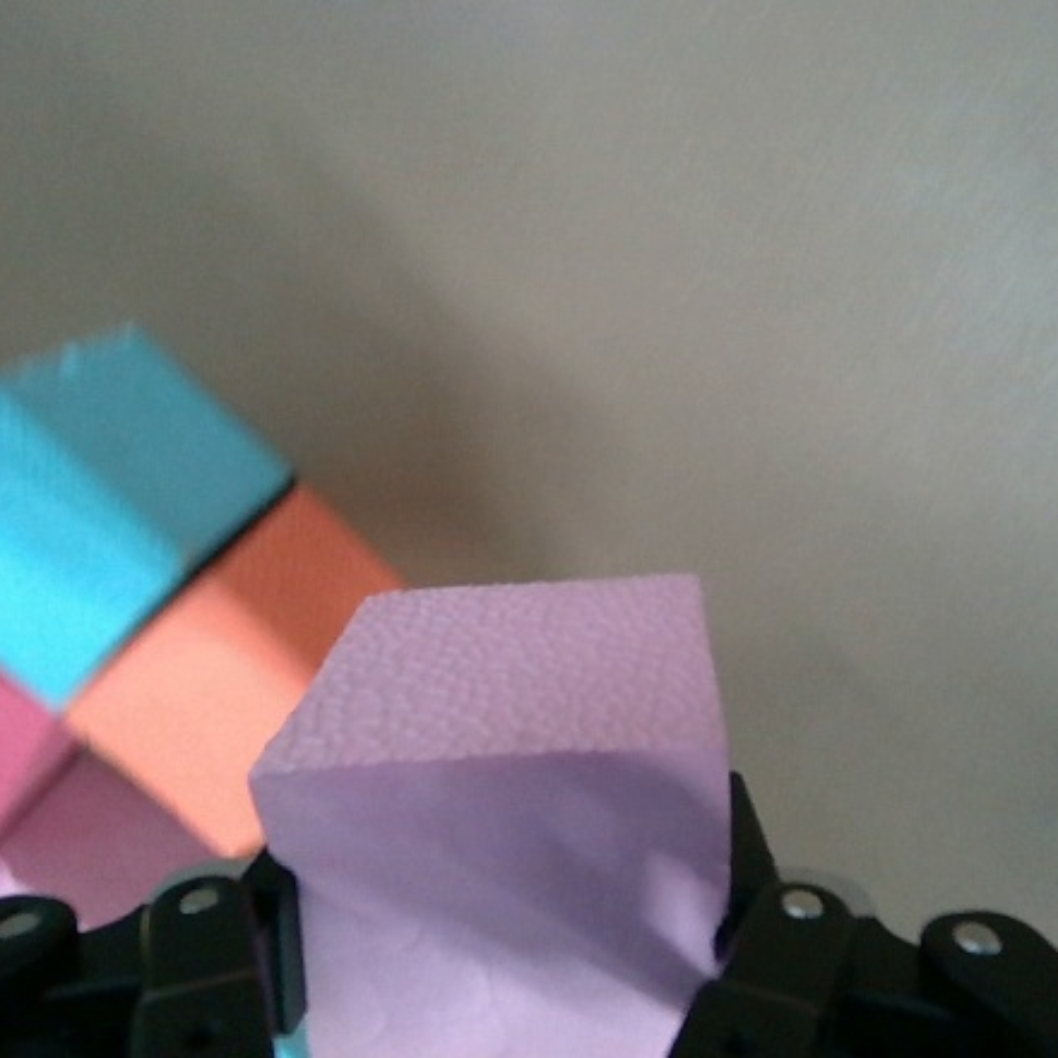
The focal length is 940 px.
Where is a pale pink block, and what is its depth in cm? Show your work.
Location: (491, 792)
Endpoints: (267, 830), (726, 813)
Apparent size = √((726 - 267)² + (830 - 813)²) = 459 px
True size ≈ 5.8 cm
Depth = focal length × true size / apparent size = 940 × 5.8 / 459 = 11.9 cm
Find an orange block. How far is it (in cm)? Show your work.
Location: (186, 708)
Endpoints: (150, 790), (372, 553)
Apparent size = √((372 - 150)² + (790 - 553)²) = 325 px
True size ≈ 8.3 cm
Depth = focal length × true size / apparent size = 940 × 8.3 / 325 = 24.0 cm
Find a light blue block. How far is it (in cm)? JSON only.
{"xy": [85, 474], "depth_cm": 20.8}
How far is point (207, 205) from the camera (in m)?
0.242
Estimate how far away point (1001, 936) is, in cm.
10.4
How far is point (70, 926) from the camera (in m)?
0.107
